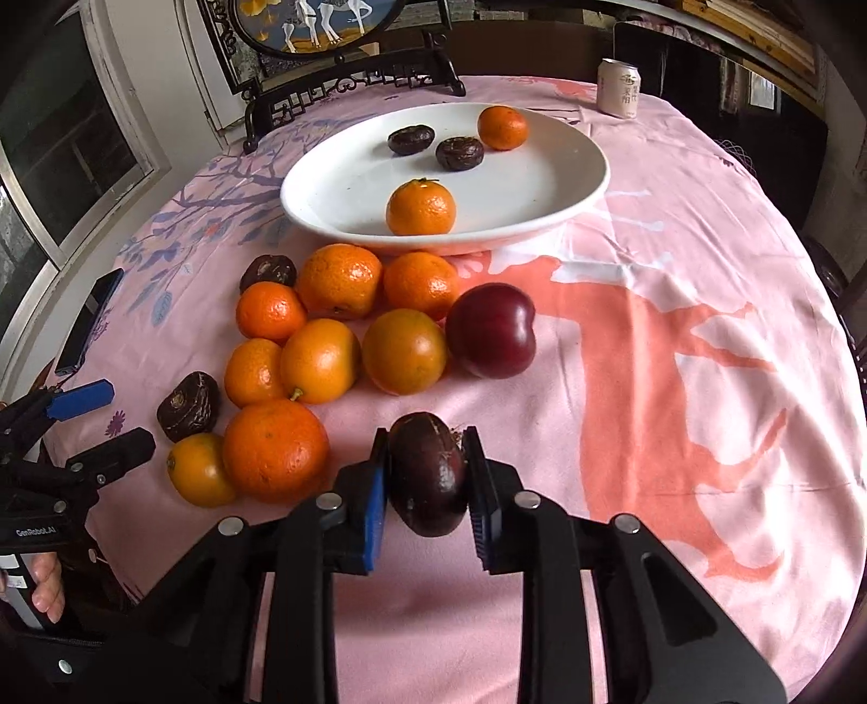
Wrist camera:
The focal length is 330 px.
Q1. Where is the red apple relative to the dark carved stand located at (347, 82) in the image, left or right?
A1. Right

Q2. Given a maximum jaw aperture of 15 mm, is the red apple narrow enough to be grasped between the jaws?
A2. No

Q3. Does the dark carved stand located at (347, 82) have to move farther from or closer to the camera to get to the dark chestnut?
A3. Closer

Q4. Look at the red apple. Is the dark carved stand located at (347, 82) farther from the camera than that, or closer?
A4. Farther

Q5. Given the dark chestnut, is the dark carved stand located at (347, 82) down or up from it in the picture?
A5. Up

Q6. In the image, to move the dark chestnut to the red apple, is the direction down or up?
A6. Up

